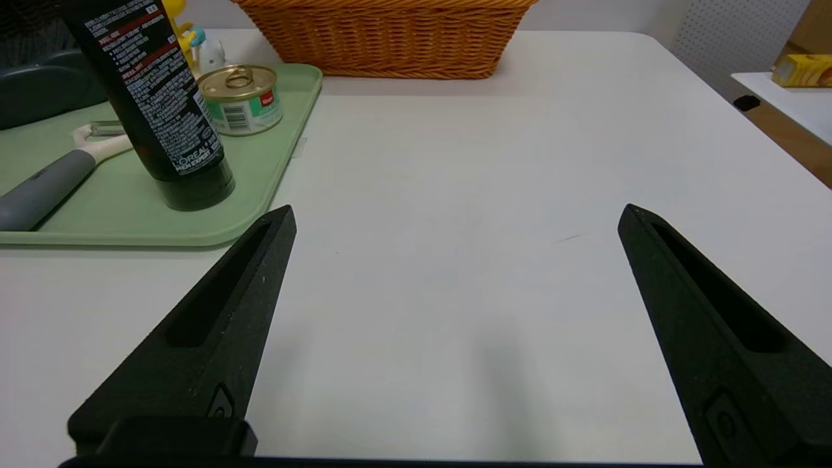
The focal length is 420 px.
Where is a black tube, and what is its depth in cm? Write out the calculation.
Pixel: (159, 97)
Edges: (117, 114), (191, 73)
Apparent size = √((191 - 117)² + (114 - 73)²) = 85 px
Real size ≈ 4.5 cm
Distance from the camera = focal length × real size / apparent size = 420 × 4.5 / 85 = 22.2 cm
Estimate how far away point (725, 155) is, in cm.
34.2
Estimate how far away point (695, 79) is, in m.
0.46
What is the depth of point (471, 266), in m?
0.24
